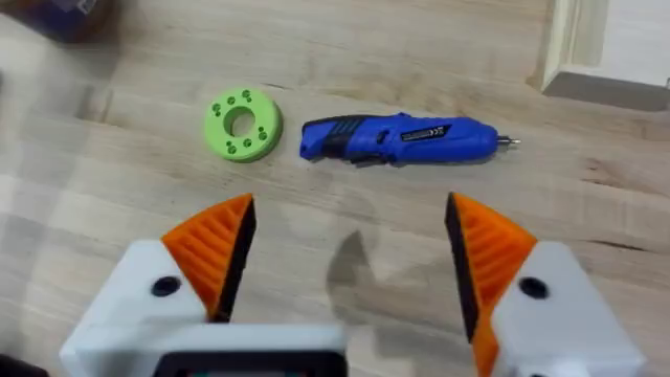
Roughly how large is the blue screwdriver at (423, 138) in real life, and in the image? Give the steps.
Actual size: about 22.3 cm
Opposite edges: (303, 138), (513, 138)
Size in the image = 513 - 303 = 210 px
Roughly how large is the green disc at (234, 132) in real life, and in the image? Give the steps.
Actual size: about 8.5 cm
Opposite edges: (216, 151), (269, 99)
Size in the image = sqrt((269 - 216)^2 + (151 - 99)^2) = 74 px
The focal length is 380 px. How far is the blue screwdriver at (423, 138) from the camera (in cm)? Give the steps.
Distance = focal length * actual size / size in the image = 380 * 22.3 / 210 = 40.4 cm
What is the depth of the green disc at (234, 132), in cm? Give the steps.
Distance = focal length * actual size / size in the image = 380 * 8.5 / 74 = 43.6 cm
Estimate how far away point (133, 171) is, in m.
0.47
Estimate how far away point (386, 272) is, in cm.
40.2
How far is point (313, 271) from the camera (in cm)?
41.2
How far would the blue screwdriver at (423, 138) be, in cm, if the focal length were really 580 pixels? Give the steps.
Distance = focal length * actual size / size in the image = 580 * 22.3 / 210 = 61.6 cm
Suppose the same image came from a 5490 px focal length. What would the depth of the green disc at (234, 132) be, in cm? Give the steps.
Distance = focal length * actual size / size in the image = 5490 * 8.5 / 74 = 630.6 cm
